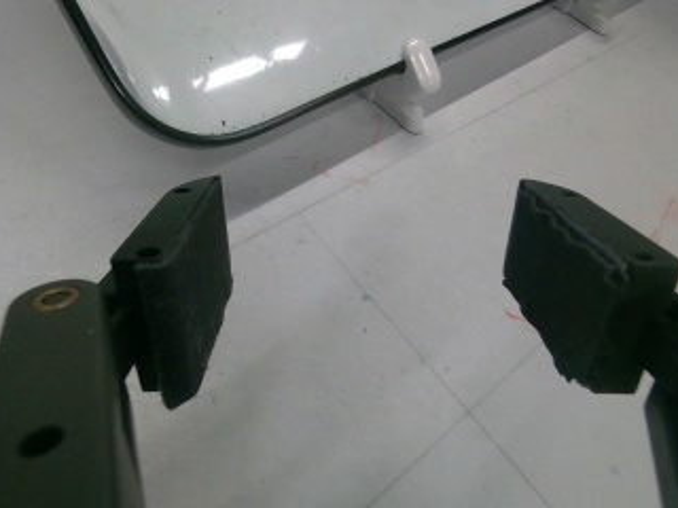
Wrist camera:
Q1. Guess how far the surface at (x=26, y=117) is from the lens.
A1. 18.2 cm

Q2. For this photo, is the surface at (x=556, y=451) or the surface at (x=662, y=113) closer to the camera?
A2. the surface at (x=556, y=451)

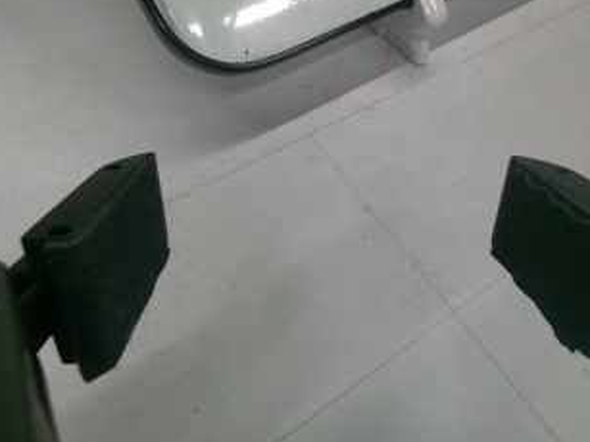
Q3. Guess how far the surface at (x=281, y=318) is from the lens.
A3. 14.2 cm

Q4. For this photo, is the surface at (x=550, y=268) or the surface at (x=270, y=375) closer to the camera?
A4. the surface at (x=550, y=268)

